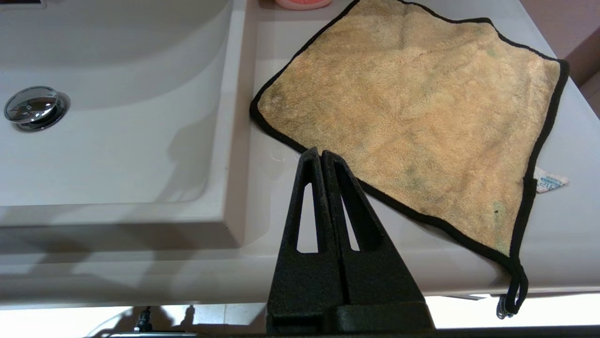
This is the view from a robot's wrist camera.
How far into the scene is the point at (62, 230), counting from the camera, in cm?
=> It's 22.9 cm away.
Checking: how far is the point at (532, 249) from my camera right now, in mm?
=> That's 252 mm.
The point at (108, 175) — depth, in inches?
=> Somewhere near 13.0 in.
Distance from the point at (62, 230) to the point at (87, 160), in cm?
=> They're about 14.7 cm apart.
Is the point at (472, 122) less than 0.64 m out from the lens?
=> yep
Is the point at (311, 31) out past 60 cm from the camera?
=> nope
